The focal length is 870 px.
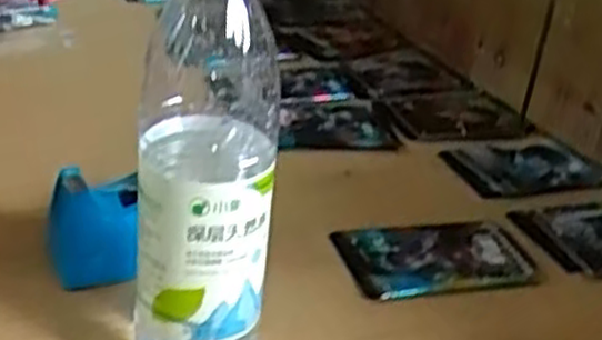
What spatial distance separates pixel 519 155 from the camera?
2.383 ft

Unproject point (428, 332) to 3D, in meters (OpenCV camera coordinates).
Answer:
(0.073, 0.094, 0.507)

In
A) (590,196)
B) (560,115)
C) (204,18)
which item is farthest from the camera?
(560,115)

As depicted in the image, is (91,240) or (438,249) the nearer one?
(91,240)

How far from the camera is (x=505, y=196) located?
664 mm

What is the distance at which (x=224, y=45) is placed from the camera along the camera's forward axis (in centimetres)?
38.5

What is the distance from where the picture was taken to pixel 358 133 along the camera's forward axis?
2.335 ft

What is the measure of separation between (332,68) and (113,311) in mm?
417

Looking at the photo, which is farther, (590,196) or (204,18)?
(590,196)

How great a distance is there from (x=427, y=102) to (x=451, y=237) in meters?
0.244

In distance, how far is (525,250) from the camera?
58.6 cm

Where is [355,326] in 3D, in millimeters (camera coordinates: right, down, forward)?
(31, 89, 501)

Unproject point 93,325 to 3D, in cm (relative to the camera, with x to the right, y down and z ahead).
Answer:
(-11.6, 8.7, 48.3)

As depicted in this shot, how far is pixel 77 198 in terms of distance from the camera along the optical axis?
0.501 meters

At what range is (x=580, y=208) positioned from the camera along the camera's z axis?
65.1cm

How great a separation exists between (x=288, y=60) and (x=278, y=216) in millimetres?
313

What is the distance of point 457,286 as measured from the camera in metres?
0.548

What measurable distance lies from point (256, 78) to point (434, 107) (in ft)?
1.360

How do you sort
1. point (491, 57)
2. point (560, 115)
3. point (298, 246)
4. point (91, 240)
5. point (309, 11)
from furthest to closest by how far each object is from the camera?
point (309, 11) → point (491, 57) → point (560, 115) → point (298, 246) → point (91, 240)

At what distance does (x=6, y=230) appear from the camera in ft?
1.738

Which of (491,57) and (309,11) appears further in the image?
(309,11)

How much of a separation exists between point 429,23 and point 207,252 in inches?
24.49

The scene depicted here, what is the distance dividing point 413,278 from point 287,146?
0.185 meters
